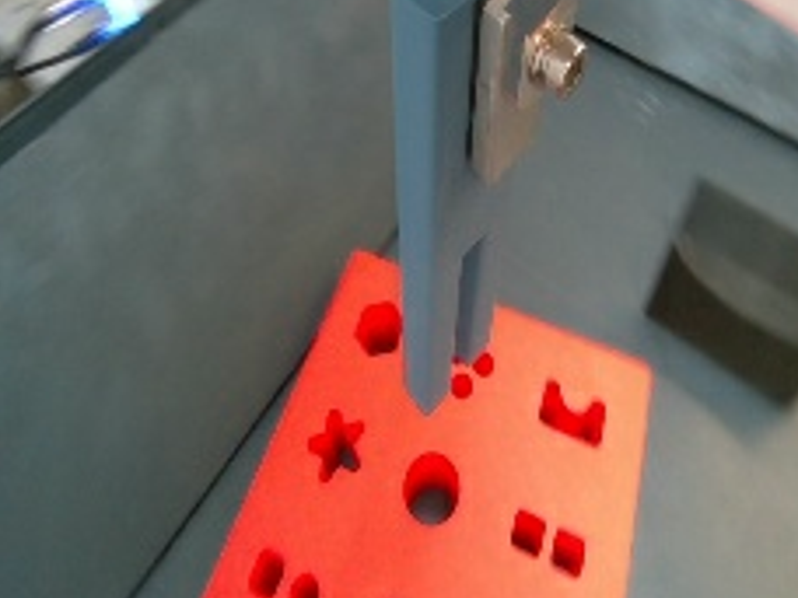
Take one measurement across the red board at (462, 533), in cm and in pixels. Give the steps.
Physical size ~ 22.7 cm
Opposite edges: (267, 458), (623, 595)
Apparent size = sqrt((623 - 267)**2 + (595 - 458)**2) = 381 px
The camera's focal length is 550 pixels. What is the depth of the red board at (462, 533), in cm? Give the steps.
Depth = focal length * physical size / apparent size = 550 * 22.7 / 381 = 32.8 cm
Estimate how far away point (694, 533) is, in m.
0.378
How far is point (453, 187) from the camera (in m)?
0.150
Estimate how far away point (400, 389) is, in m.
0.379
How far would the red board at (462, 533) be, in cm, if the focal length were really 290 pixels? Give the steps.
Depth = focal length * physical size / apparent size = 290 * 22.7 / 381 = 17.3 cm
